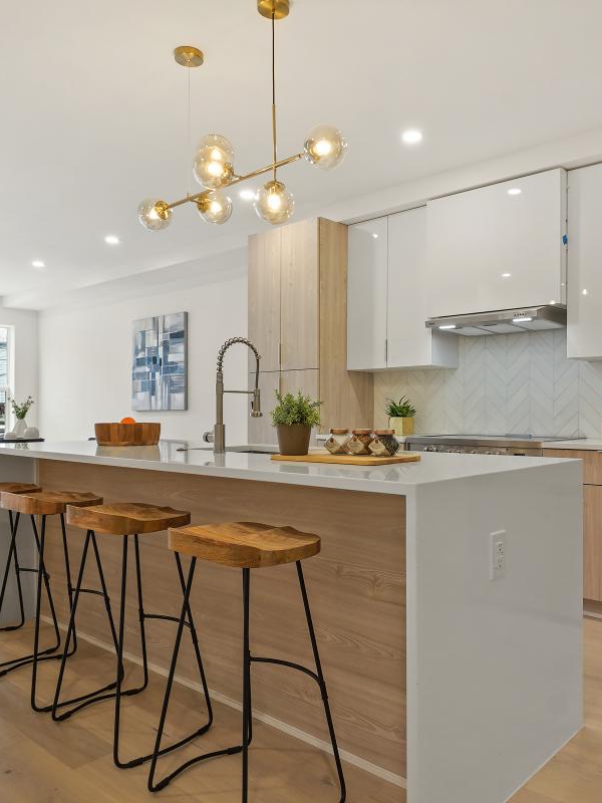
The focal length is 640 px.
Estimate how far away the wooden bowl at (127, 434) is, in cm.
304.1
